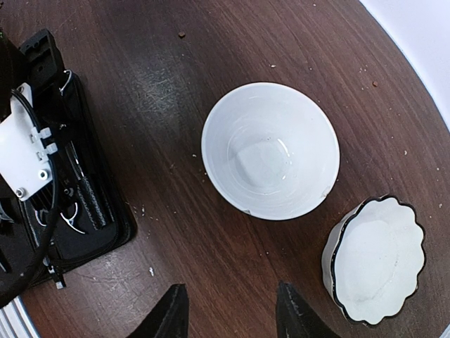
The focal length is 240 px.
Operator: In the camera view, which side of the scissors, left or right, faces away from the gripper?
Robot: Left.
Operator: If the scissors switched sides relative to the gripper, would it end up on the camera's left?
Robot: No.
